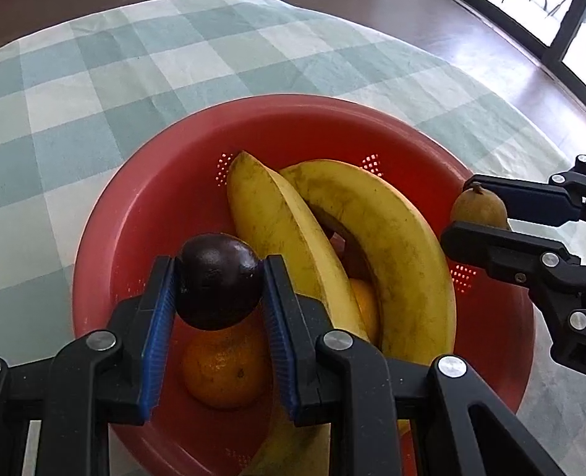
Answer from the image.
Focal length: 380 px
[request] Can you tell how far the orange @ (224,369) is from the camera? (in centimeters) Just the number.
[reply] 13.8
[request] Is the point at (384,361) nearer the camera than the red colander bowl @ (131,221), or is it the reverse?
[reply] point at (384,361)
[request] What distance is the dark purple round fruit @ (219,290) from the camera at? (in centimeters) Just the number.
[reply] 11.0
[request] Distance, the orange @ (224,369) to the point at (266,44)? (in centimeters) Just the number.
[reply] 27.4
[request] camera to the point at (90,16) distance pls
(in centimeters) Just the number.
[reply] 28.2
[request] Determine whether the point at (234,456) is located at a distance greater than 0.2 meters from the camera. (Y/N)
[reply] N
